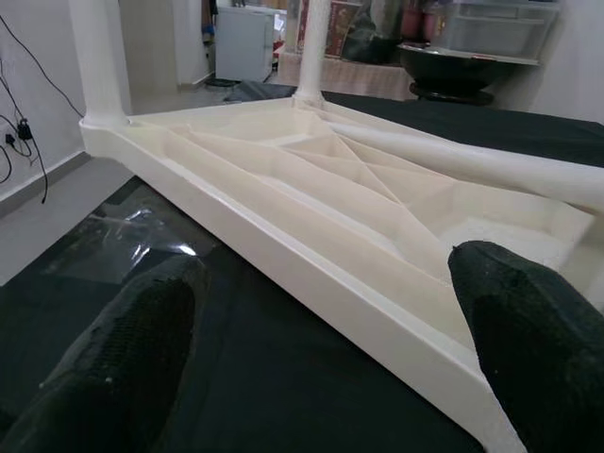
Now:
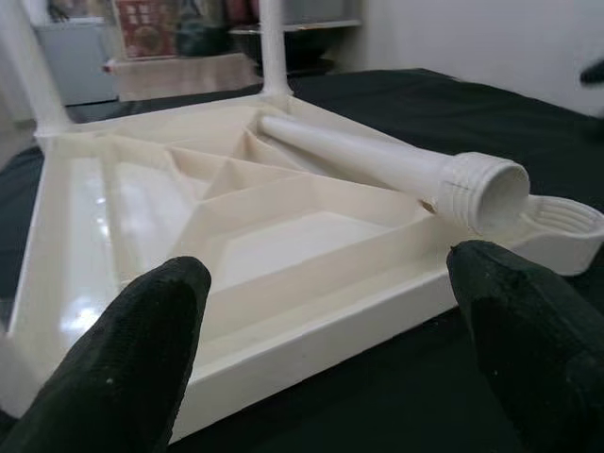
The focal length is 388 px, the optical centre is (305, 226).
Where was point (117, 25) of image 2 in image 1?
[297, 19]
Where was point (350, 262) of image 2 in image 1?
hidden
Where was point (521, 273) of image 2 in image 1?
on the gripper
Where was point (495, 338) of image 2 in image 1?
on the gripper
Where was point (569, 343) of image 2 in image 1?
on the gripper
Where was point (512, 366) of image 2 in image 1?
on the gripper
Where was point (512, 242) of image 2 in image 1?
out of view
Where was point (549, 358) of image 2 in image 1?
on the gripper
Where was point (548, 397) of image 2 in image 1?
on the gripper
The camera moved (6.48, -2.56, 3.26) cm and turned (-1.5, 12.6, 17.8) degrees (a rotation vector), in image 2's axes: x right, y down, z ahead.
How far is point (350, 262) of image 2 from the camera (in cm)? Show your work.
In image 1: hidden, so can't triangulate
Depth ≈ 21.5 cm
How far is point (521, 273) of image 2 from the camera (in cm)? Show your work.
In image 1: it moves with the camera, so can't triangulate
Depth ≈ 7.4 cm
